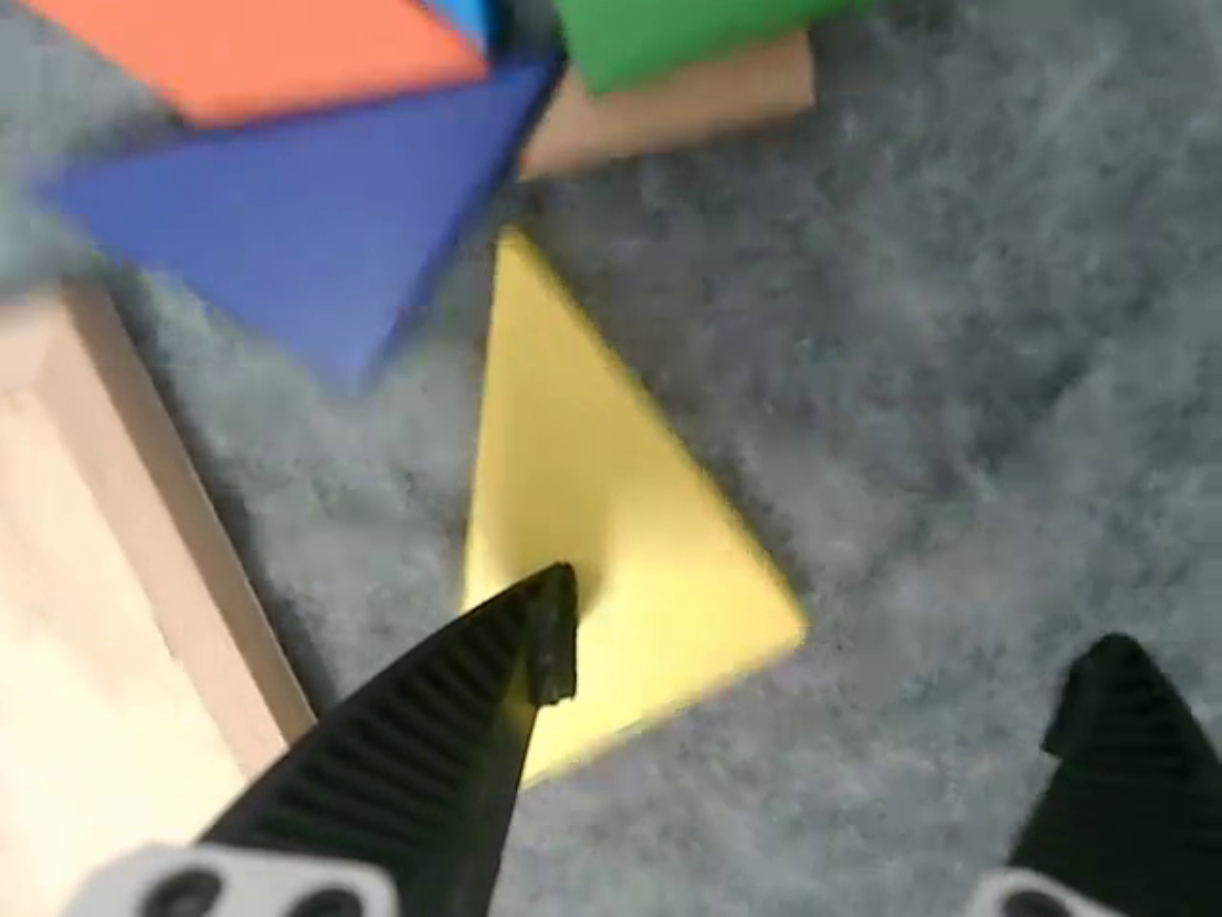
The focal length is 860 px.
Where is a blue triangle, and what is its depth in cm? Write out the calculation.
Position in the image: (323, 209)
Opposite edges: (298, 117), (357, 387)
Span in the image = sqrt((357 - 298)**2 + (387 - 117)**2) = 276 px
Physical span ~ 3.2 cm
Depth = focal length * physical span / span in the image = 860 * 3.2 / 276 = 10.0 cm
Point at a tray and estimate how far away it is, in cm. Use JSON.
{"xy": [165, 480], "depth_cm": 11.7}
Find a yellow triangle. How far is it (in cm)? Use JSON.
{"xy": [611, 480], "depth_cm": 11.5}
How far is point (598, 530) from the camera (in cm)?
11.8
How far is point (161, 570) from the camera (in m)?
0.120
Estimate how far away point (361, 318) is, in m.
0.105
